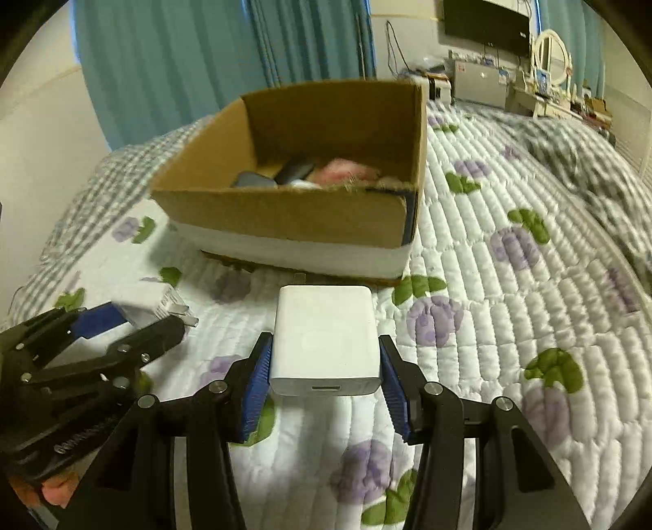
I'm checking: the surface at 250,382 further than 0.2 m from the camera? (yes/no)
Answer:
no
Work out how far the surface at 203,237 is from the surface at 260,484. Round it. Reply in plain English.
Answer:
The Euclidean distance from the surface at 203,237 to the surface at 260,484 measures 0.21 m.
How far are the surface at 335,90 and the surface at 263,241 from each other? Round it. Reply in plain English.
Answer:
The real-world distance between the surface at 335,90 and the surface at 263,241 is approximately 0.20 m.
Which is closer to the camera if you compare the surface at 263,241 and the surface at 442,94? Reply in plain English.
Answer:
The surface at 263,241 and the surface at 442,94 differ in depth, and the closer of them is the surface at 263,241.
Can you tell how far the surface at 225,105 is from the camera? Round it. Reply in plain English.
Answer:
The estimated depth of the surface at 225,105 from the camera is 1.25 m.
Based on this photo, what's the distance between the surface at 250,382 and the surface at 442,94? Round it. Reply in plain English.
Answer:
The real-world distance between the surface at 250,382 and the surface at 442,94 is approximately 1.81 m.
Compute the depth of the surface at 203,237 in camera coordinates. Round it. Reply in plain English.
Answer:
The surface at 203,237 lies at roughly 0.21 m from the camera.
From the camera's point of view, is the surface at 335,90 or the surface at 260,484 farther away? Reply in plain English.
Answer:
From the camera's viewpoint, the farther of the surface at 260,484 and the surface at 335,90 is the surface at 335,90.
